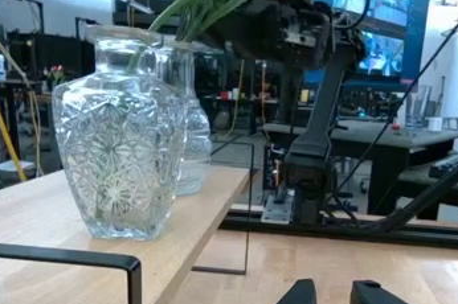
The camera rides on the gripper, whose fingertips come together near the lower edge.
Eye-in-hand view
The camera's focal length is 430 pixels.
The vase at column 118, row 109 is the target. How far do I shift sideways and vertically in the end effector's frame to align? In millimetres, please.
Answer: Move the gripper 109 millimetres to the left and 30 millimetres up.
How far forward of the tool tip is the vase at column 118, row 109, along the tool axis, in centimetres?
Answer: The vase at column 118, row 109: 15.3 centimetres.
